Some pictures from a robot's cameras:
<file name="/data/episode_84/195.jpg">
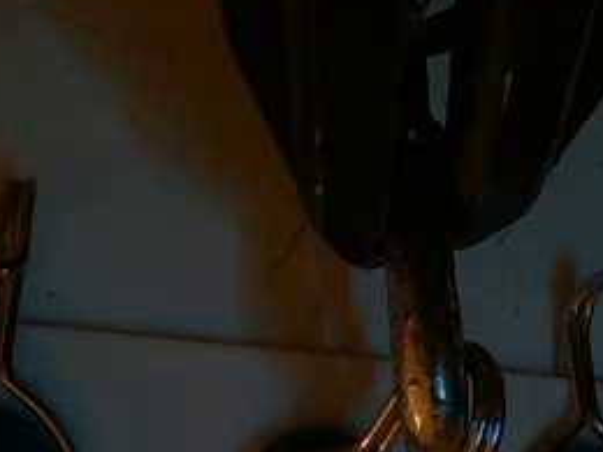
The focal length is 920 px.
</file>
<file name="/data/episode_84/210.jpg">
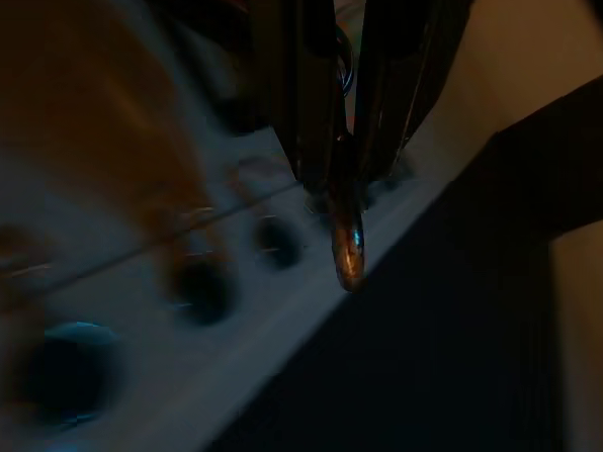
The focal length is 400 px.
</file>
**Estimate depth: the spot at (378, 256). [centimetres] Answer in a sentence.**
As far as I can tell, the spot at (378, 256) is 24.9 centimetres from the camera.

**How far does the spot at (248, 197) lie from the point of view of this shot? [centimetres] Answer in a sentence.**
The camera is separated from the spot at (248, 197) by 18.2 centimetres.

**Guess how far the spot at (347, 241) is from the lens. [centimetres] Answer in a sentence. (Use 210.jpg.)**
The depth of the spot at (347, 241) is 9.9 centimetres.

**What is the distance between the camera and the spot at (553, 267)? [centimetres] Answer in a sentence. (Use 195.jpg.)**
The range from the camera to the spot at (553, 267) is 15.7 centimetres.

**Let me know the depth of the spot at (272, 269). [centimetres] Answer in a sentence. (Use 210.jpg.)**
The depth of the spot at (272, 269) is 17.7 centimetres.

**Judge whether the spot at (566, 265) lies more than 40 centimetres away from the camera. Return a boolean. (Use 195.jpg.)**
false

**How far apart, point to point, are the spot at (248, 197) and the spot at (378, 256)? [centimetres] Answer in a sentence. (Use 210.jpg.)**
The actual distance between the spot at (248, 197) and the spot at (378, 256) is close to 10.3 centimetres.

